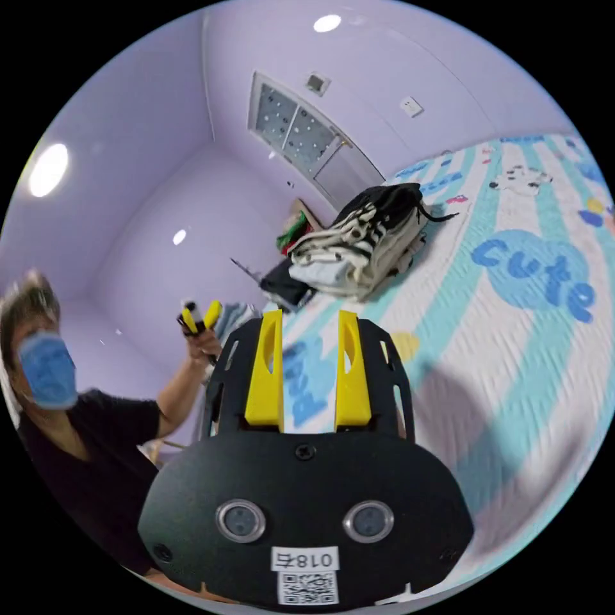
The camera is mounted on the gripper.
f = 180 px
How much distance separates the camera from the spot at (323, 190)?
The camera is 1.63 m from the spot at (323, 190).
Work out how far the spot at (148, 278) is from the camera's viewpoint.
The depth is 1.96 m.
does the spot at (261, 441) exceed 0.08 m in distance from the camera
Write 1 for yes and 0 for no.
0
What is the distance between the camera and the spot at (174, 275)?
I'd say 2.09 m.
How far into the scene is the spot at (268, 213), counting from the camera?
The depth is 2.31 m.
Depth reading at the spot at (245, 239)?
2.30 m or so.
